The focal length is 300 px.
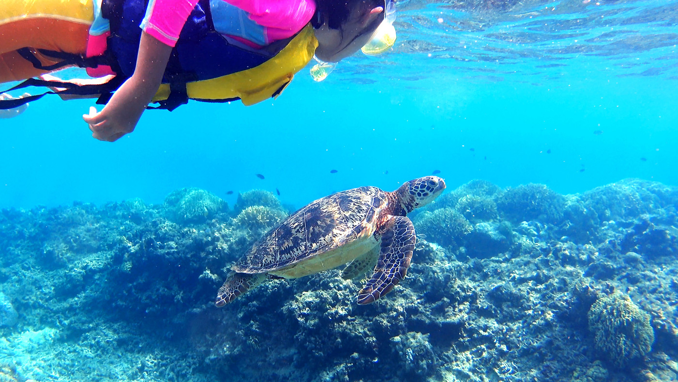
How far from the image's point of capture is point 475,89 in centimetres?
3794

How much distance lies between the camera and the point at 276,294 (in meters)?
5.70

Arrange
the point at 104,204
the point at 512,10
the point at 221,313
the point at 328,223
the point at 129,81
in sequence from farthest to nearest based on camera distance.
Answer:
1. the point at 104,204
2. the point at 512,10
3. the point at 221,313
4. the point at 328,223
5. the point at 129,81

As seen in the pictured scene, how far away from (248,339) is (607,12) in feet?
63.7

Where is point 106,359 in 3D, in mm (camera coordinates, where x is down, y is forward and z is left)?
(3738, 6555, 5158)

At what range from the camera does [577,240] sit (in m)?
11.4

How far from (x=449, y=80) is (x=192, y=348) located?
33.2 m

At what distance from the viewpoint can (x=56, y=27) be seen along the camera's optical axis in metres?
1.66

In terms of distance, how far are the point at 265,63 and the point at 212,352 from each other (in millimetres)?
5802

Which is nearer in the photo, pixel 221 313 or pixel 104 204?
pixel 221 313

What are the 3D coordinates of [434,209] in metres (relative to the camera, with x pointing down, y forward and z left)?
(0.85, 13.52, -4.36)

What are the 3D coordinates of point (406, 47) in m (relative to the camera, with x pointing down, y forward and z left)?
(-9.25, 19.08, -4.37)

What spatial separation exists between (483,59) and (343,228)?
74.9 ft

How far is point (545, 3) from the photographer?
1248 cm

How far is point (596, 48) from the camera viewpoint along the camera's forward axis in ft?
61.2

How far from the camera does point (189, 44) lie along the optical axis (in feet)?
5.41

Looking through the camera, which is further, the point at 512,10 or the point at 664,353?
the point at 512,10

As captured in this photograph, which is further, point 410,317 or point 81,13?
point 410,317

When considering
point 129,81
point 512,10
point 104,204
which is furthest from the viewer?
point 104,204

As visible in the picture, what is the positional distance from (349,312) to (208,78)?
4.48m

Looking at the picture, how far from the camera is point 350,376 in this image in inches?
183

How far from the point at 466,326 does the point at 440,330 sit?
1.87 feet

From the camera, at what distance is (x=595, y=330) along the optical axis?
5.69m
